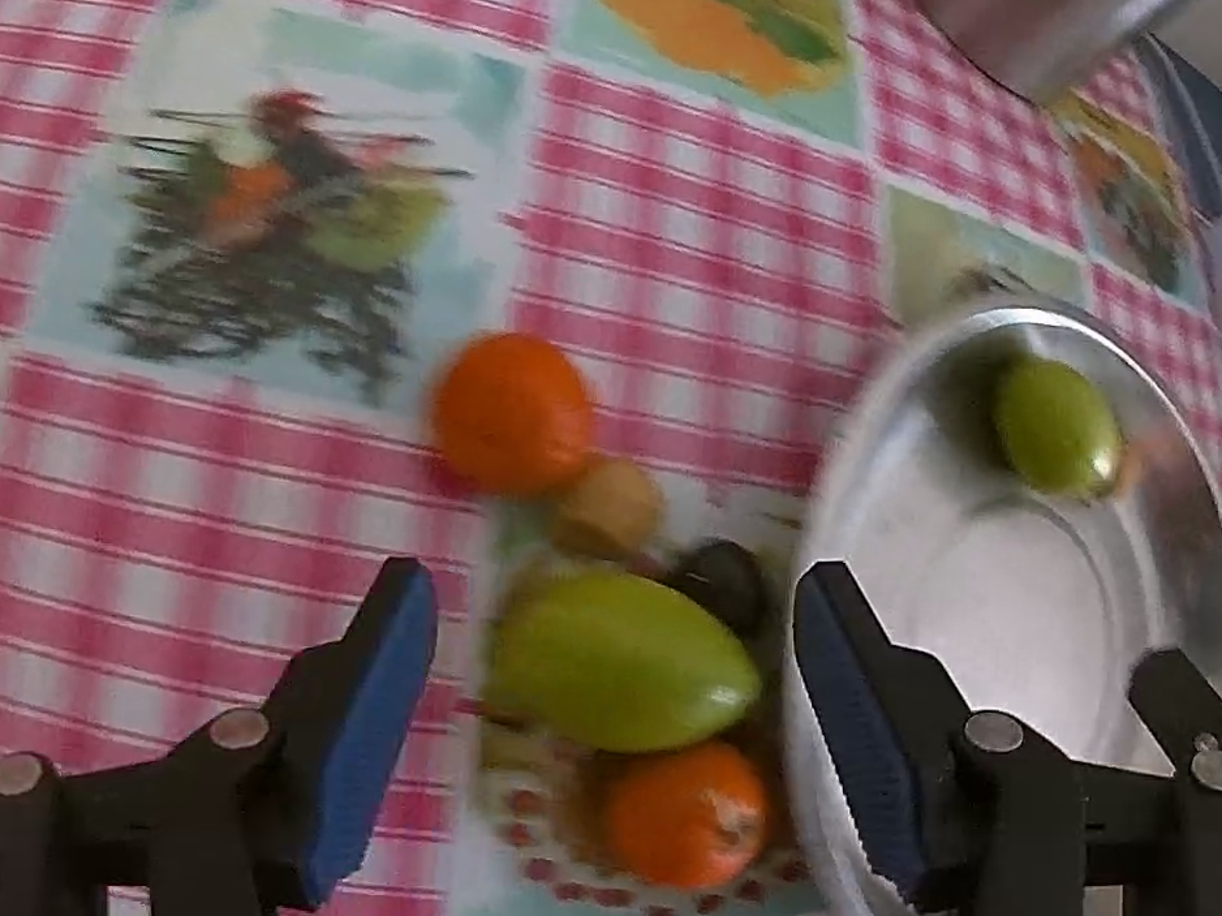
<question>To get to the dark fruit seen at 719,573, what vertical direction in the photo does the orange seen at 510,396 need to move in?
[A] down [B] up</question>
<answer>A</answer>
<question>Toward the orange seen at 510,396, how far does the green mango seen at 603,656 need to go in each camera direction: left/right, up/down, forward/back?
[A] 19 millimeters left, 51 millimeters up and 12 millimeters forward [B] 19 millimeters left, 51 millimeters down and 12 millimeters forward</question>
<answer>A</answer>
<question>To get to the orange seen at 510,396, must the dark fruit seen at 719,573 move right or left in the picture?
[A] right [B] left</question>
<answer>B</answer>
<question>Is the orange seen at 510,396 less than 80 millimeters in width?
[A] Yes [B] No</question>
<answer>A</answer>
